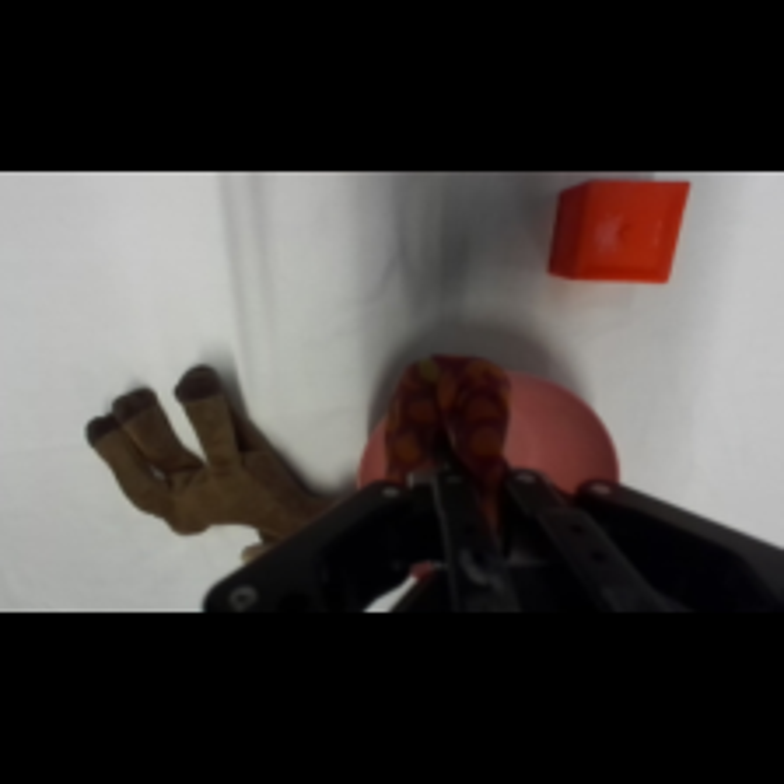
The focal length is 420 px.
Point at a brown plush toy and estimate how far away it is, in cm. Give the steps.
Position in the image: (239, 481)
Edges: (154, 514), (250, 428)
Size in the image = sqrt((250 - 154)**2 + (514 - 428)**2) = 129 px
Real size ~ 10.0 cm
Distance from the camera = focal length * real size / size in the image = 420 * 10.0 / 129 = 32.6 cm
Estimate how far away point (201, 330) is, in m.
0.334
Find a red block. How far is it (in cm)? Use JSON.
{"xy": [624, 232], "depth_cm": 24.7}
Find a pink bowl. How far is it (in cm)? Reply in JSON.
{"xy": [554, 435], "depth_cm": 32.1}
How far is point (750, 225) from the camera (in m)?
0.287
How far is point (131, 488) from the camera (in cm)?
33.2
